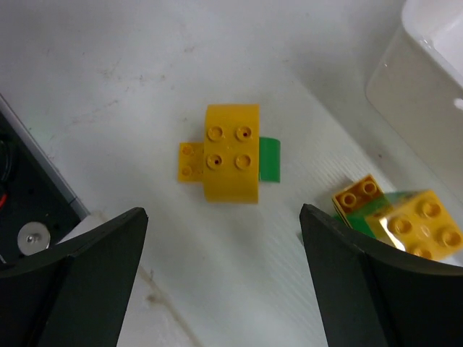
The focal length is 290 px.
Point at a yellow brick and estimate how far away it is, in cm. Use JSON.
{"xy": [230, 177], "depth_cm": 16.0}
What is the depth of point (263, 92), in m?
0.241
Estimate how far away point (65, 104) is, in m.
0.258
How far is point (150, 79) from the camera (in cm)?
25.2
